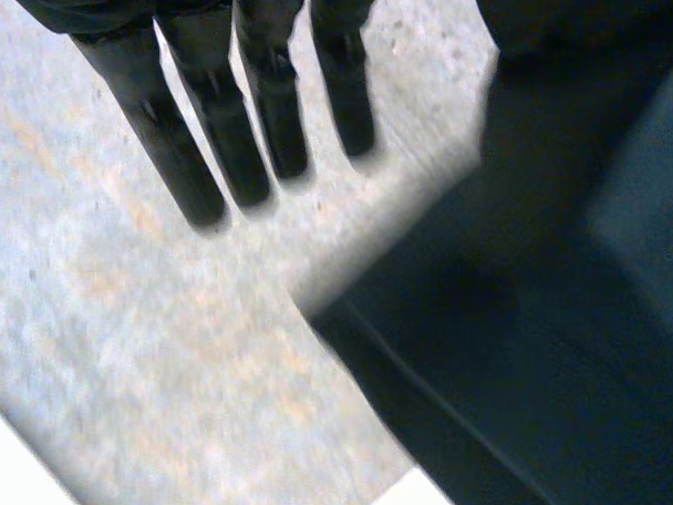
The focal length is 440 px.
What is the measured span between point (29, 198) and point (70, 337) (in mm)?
165

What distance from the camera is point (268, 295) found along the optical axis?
509 millimetres

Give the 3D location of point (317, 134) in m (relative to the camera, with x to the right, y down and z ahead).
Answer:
(-0.023, -0.139, 0.511)

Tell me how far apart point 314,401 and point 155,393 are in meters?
0.185

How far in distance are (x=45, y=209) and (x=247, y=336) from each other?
27.2 centimetres

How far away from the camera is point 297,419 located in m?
0.511

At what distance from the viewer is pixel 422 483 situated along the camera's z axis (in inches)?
19.20

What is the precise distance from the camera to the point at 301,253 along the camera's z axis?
51.0 cm

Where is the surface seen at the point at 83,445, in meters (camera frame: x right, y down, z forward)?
(-0.291, 0.223, 0.497)

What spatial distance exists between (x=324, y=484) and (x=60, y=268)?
15.66 inches

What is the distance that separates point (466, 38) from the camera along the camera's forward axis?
20.43 inches

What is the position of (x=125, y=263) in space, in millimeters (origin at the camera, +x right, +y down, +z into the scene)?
(-243, 12, 500)

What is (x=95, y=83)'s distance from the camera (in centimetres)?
49.8

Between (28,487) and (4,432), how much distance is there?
0.068 m

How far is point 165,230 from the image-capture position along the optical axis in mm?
502

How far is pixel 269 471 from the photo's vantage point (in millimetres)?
509

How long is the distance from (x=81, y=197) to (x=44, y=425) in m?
0.265

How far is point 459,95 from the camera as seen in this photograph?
1.703ft
